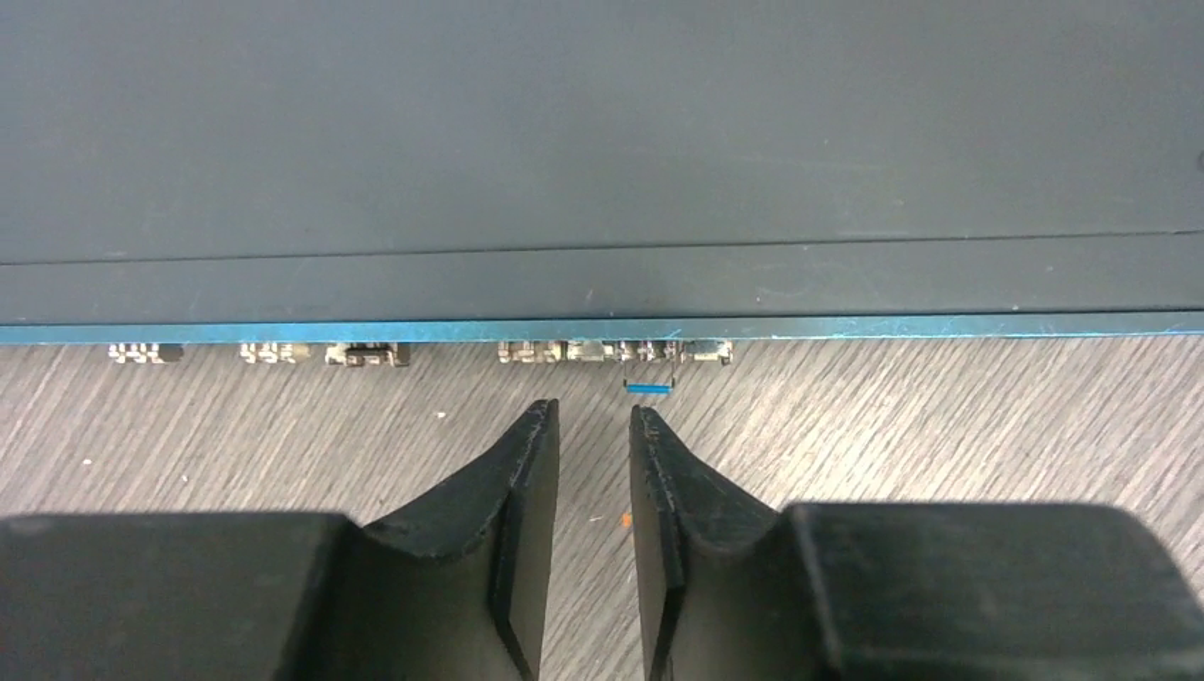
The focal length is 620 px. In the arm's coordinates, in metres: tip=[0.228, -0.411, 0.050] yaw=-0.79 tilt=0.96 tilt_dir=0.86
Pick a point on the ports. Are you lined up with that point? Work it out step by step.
Ports: at (611, 351)
Going straight down, the gripper lands at: (604, 414)
Gap right in the picture: about 0.005 m
Gap up in the picture: about 0.016 m
Picture right, in the arm's axes = (cos(yaw), sin(yaw)) = (cos(-0.79), sin(-0.79)) = (0.704, -0.710)
Picture up, in the arm's axes = (-sin(yaw), cos(yaw)) = (0.710, 0.704)
Move = gap right * picture right + gap up * picture up = 0.005 * (0.704, -0.710) + 0.016 * (0.710, 0.704) = (0.015, 0.008) m
Target = tip + move = (0.228, -0.411) + (0.015, 0.008) = (0.243, -0.403) m
Distance to move = sqrt(0.015^2 + 0.008^2) = 0.017 m
Lined up (within 0.02 m)? 0.017 < 0.02, so yes
